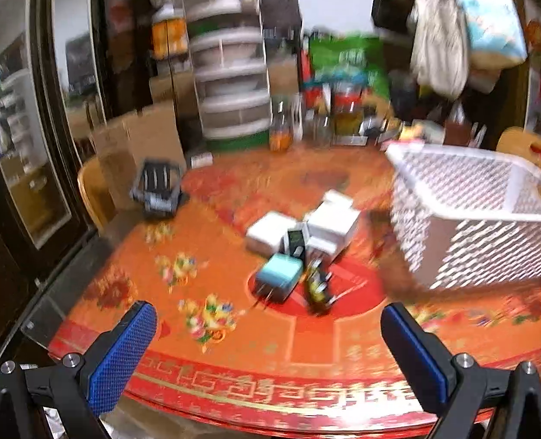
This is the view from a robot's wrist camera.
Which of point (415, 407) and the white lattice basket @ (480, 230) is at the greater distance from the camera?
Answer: the white lattice basket @ (480, 230)
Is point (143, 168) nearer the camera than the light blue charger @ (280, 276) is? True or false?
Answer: false
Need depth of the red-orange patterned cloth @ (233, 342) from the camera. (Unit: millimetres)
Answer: 277 mm
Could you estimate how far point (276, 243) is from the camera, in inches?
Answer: 14.5 in
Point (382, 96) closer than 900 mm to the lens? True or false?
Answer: false
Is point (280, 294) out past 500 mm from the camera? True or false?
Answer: false
